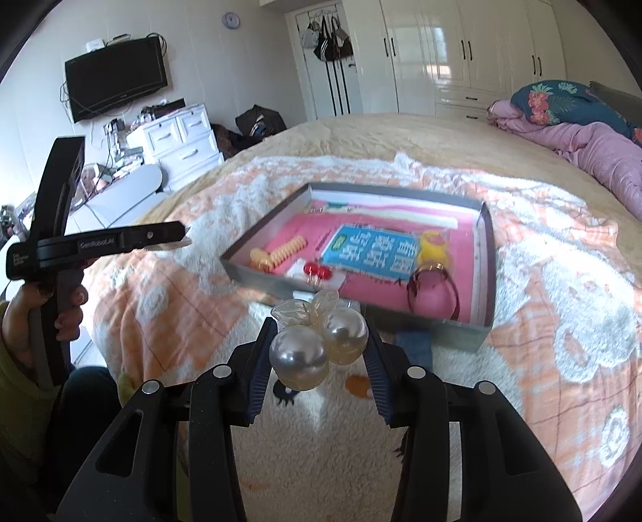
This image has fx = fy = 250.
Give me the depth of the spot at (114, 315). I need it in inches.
10.8
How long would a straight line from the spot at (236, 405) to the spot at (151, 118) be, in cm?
177.8
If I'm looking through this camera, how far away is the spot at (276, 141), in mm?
1015
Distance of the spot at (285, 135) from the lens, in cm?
111.2
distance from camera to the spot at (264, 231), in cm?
35.5
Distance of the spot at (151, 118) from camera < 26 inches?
no
